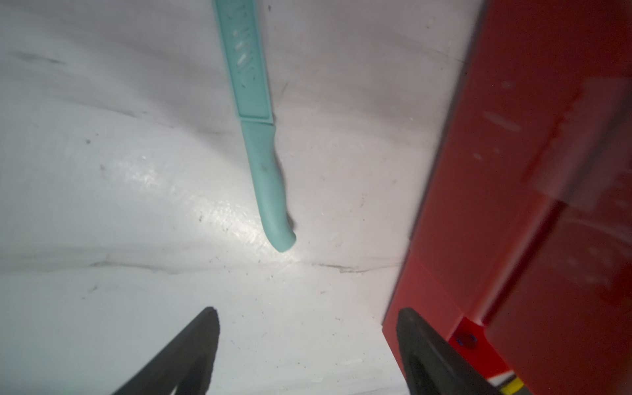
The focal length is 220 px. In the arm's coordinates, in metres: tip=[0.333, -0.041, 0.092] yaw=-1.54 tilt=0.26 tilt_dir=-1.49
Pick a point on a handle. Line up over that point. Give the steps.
Handle: pixel (257, 132)
Where the gripper would land: (286, 229)
Offset right in the image ~ -0.012 m
Offset up in the image ~ 0.061 m
Image right, in the arm's axes = (cos(yaw), sin(yaw)) = (cos(-1.54), sin(-1.54)) = (0.031, -1.000)
Image up, in the arm's axes = (-sin(yaw), cos(yaw)) = (1.000, 0.031)
Move = offset right * image right + offset up * image up = -0.012 * (0.031, -1.000) + 0.061 * (1.000, 0.031) = (0.061, 0.014) m
New position = tip + move = (0.333, -0.041) + (0.061, 0.014) = (0.394, -0.027) m
Length of the move = sqrt(0.061**2 + 0.014**2) = 0.063 m
Lined up before the move (within 0.02 m)? 0.063 >= 0.02, so no
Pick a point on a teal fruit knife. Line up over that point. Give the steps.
Teal fruit knife: pixel (235, 13)
Where the gripper would land: (286, 229)
Offset right in the image ~ -0.017 m
Offset up in the image ~ 0.113 m
Image right, in the arm's axes = (cos(yaw), sin(yaw)) = (cos(-1.54), sin(-1.54)) = (0.031, -1.000)
Image up, in the arm's axes = (-sin(yaw), cos(yaw)) = (1.000, 0.031)
Move = offset right * image right + offset up * image up = -0.017 * (0.031, -1.000) + 0.113 * (1.000, 0.031) = (0.112, 0.021) m
New position = tip + move = (0.333, -0.041) + (0.112, 0.021) = (0.445, -0.020) m
Length of the move = sqrt(0.112**2 + 0.021**2) = 0.114 m
Lined up before the move (within 0.02 m)? 0.114 >= 0.02, so no
